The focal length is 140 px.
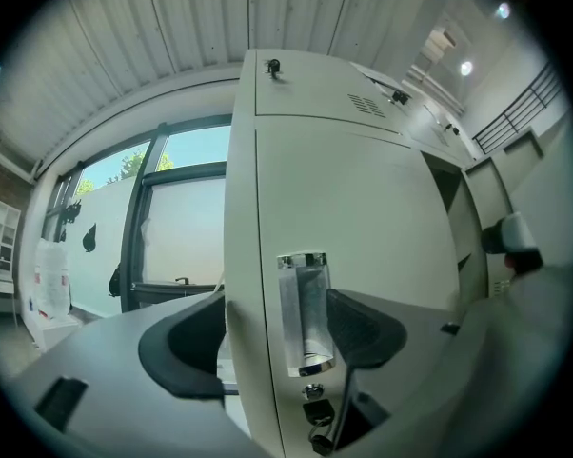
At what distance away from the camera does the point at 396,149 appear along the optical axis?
17.9 cm

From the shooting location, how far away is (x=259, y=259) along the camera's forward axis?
0.371ft

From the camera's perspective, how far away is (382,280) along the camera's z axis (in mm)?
122

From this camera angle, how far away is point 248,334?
0.096m

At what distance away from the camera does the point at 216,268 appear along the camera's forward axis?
0.758 metres

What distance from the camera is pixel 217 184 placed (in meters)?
0.903

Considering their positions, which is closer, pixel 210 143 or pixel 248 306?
pixel 248 306

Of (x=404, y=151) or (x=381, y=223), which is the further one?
(x=404, y=151)

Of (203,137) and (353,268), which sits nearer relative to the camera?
(353,268)

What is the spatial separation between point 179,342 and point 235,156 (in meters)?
0.156

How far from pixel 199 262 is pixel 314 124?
0.869 m

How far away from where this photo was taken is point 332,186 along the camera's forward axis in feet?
0.462

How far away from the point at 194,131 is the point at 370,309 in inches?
64.93

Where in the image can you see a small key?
[318,410]

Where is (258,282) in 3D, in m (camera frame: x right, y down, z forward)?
(-0.022, 0.042, 0.108)

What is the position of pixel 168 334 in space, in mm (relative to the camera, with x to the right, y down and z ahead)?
(-42, 39, 36)

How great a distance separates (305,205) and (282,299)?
0.084 meters

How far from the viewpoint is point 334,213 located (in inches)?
5.23
